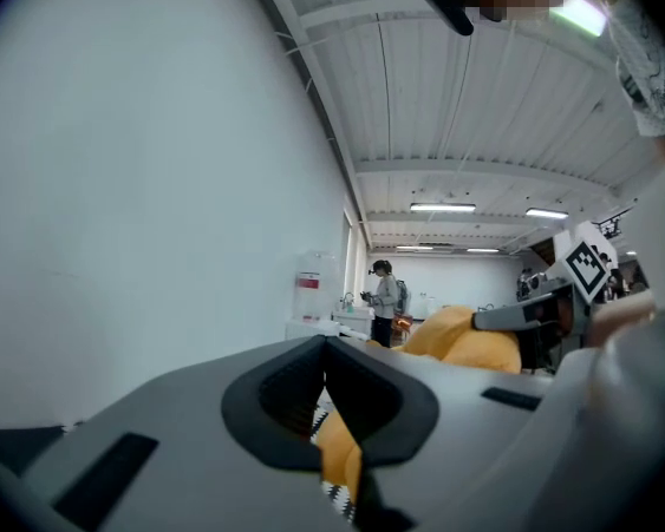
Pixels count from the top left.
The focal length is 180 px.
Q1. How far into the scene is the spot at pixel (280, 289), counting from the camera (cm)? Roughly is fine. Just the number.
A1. 104

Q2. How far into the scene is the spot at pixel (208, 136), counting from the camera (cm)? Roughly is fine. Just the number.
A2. 46

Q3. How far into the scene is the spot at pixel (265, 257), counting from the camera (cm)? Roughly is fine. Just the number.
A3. 88

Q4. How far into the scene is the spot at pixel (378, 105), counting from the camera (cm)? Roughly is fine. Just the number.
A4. 139

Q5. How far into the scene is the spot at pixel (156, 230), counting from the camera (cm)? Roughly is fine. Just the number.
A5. 36

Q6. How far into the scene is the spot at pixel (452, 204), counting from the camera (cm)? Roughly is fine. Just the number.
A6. 267

